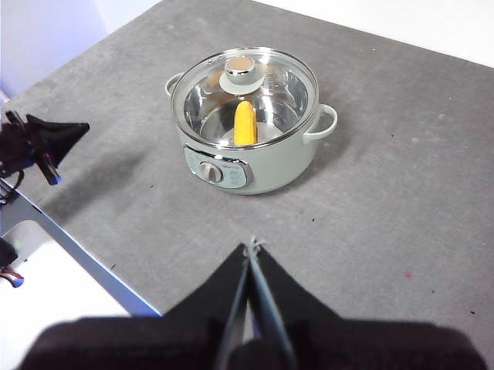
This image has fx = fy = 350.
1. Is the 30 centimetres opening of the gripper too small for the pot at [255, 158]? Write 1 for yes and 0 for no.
0
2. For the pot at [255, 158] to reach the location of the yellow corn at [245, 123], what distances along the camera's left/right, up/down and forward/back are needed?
Left 1.7 centimetres, up 6.7 centimetres, forward 9.3 centimetres.
